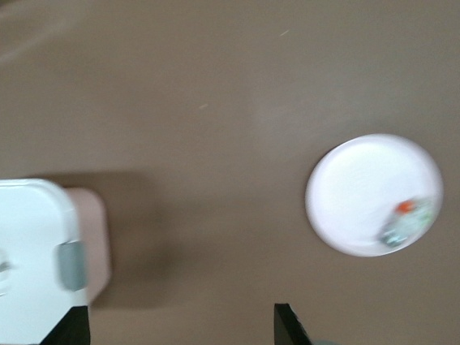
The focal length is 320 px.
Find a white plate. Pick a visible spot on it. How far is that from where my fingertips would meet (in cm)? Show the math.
Where the fingertips would meet: at (181, 310), depth ≈ 16.4 cm
White plate: at (372, 172), depth ≈ 48.5 cm
Forward = object depth − fingertip depth = 48.5 − 16.4 = 32.1 cm
Right of the fingertips ≈ 27.6 cm
Down from the fingertips ≈ -9.6 cm
Total distance = √(forward² + right² + down²) = √(32.1² + 27.6² + (-9.6)²) = 43.4 cm
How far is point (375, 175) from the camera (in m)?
0.486
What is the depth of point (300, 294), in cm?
52.9
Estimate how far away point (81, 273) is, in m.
0.429
